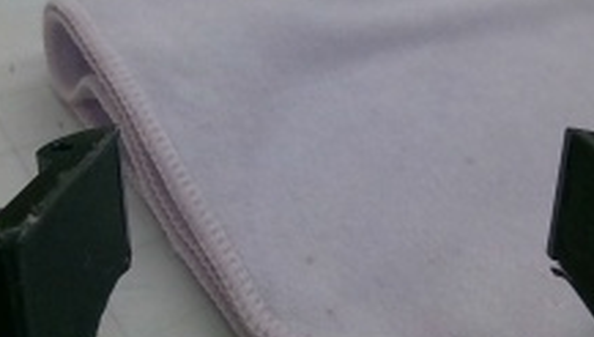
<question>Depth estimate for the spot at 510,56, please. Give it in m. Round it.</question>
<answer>0.26 m</answer>
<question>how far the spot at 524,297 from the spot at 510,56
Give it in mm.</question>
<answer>129 mm</answer>
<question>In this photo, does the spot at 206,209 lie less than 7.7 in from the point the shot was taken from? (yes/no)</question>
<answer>Yes</answer>
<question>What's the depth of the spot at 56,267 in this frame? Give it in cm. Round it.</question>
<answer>7 cm</answer>
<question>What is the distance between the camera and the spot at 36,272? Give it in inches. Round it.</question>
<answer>3 in</answer>
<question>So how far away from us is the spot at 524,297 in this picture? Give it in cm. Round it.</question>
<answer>17 cm</answer>
